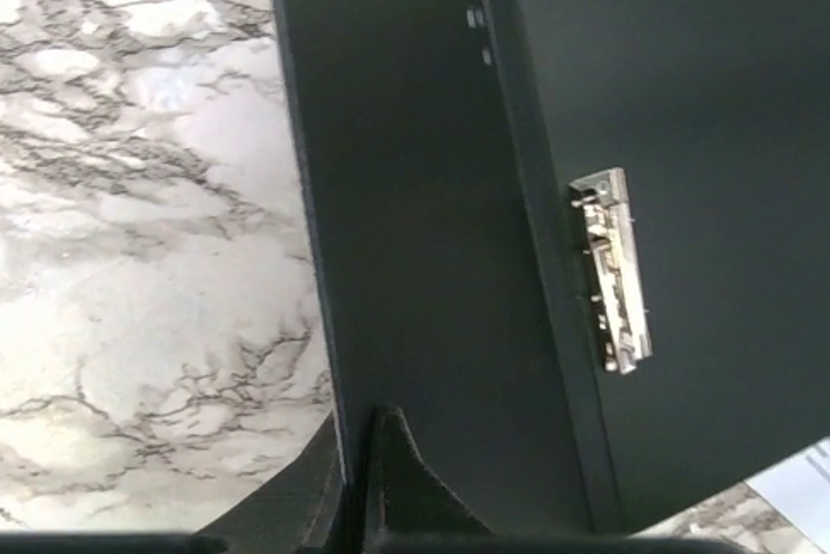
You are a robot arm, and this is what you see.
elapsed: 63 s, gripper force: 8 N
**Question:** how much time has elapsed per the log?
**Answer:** 63 s

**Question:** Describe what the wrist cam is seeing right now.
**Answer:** A dark folder or binder lies open on a white marbled surface, with a shiny metal clip mechanism on its inner right side. Dark gripper fingers reach in from the bottom edge near the folder's left side. A bit of white paper shows in the lower right corner.

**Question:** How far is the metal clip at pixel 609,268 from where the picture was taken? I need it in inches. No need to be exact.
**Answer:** 13

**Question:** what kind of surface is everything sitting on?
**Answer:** White marble-patterned surface with grey-brown veins

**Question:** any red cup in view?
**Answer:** No, there's no red cup in view.

